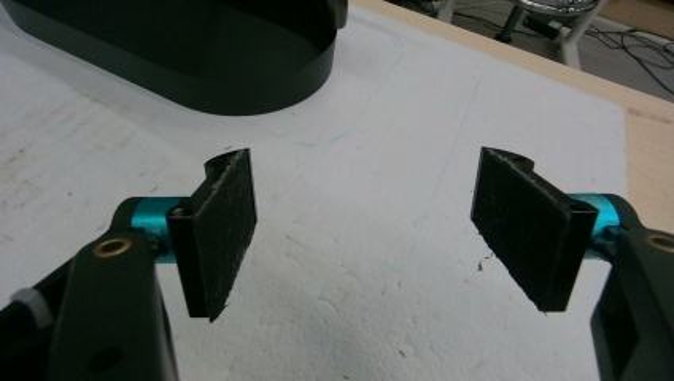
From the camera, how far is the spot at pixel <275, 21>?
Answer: 0.321 m
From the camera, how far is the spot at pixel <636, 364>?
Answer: 0.059 m
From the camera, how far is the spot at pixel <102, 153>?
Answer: 0.212 m
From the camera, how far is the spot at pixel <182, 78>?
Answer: 0.224 m
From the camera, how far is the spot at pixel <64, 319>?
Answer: 0.053 m
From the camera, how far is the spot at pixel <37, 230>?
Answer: 0.178 m
